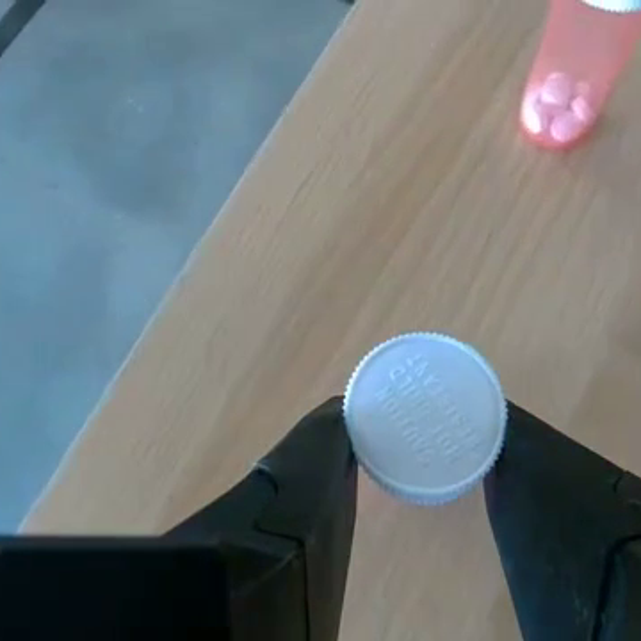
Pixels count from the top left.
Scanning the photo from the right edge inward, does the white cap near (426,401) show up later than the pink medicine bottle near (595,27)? Yes.
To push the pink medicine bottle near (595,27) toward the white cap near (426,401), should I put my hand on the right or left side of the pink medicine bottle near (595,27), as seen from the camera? Right.
